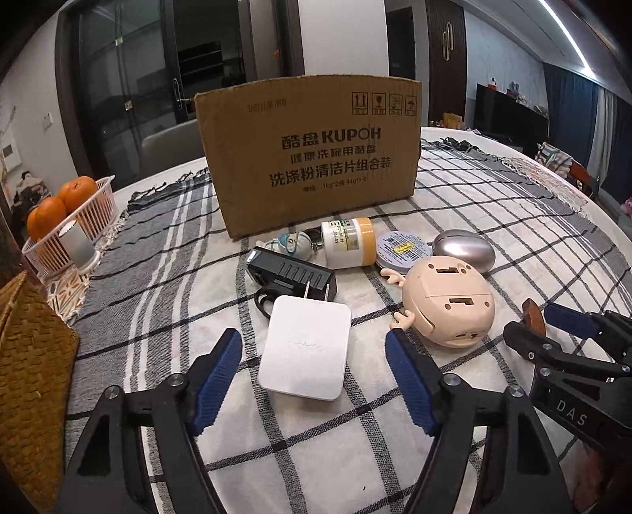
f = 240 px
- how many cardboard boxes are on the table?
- There is one cardboard box on the table.
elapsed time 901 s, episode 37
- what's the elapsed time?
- The elapsed time is 901 s.
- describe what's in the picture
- A table with a checked cloth holds a cardboard box, a white square device, a black adapter, a small bottle, a mouse and a basket of oranges, with black and blue gripper jaws in the foreground.
- What's the depth of the flat white box located at (306, 352) in this frame, in meters?
- ~0.119 meters
- Checking: how far is pixel (203, 74) from my camera right now, in meters?
- ~2.233 meters
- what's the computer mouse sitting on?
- The computer mouse is on the checked tablecloth.
- Between pixel (411, 162) and the black plug adapter located at (290, 273), which is nearer the lens?
- The black plug adapter located at (290, 273)
